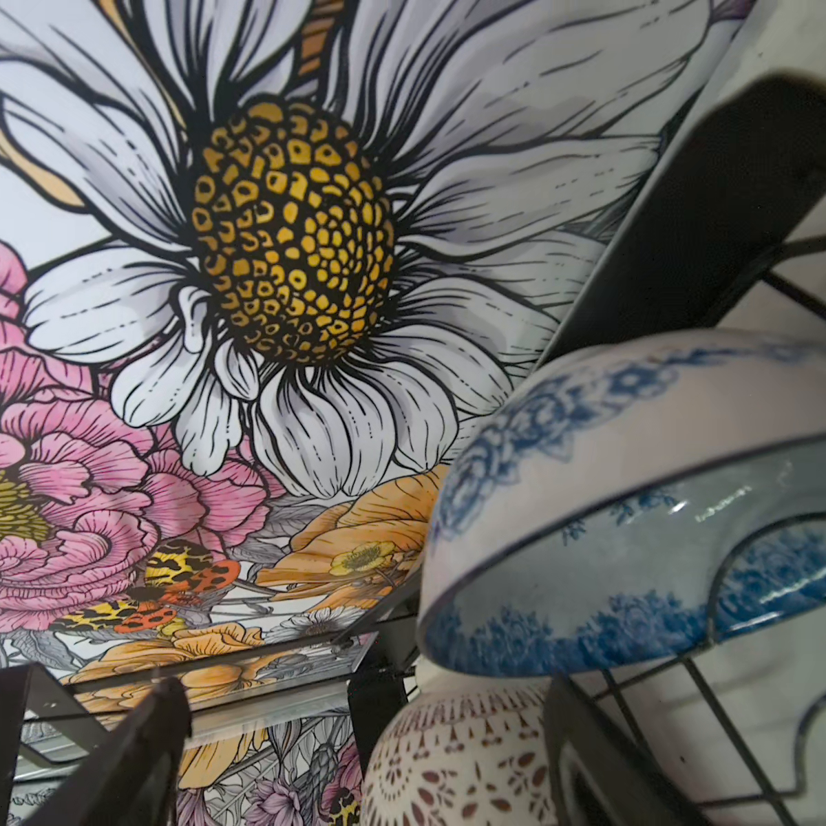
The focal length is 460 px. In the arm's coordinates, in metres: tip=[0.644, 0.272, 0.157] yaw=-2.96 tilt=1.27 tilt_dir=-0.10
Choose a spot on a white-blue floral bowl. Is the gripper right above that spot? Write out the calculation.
White-blue floral bowl: pixel (667, 442)
Spot straight below the gripper: (758, 601)
Error right in the picture ≈ 0.028 m (as if seen from straight overhead; perspective puts the point's pixel left of the landing spot)
Error up in the picture ≈ 0.054 m
Picture right, in the arm's axes = (cos(yaw), sin(yaw)) = (cos(-2.96), sin(-2.96)) = (-0.984, -0.181)
Picture up, in the arm's axes = (-sin(yaw), cos(yaw)) = (0.181, -0.984)
Move = error right × picture right + error up × picture up = 0.028 × (-0.984, -0.181) + 0.054 × (0.181, -0.984) = (-0.018, -0.058) m
New position = tip + move = (0.644, 0.272) + (-0.018, -0.058) = (0.626, 0.214) m
Distance to move = √((-0.018)² + (-0.058)²) = 0.061 m
Lined up (within 0.02 m)? 0.061 ≥ 0.02, so no
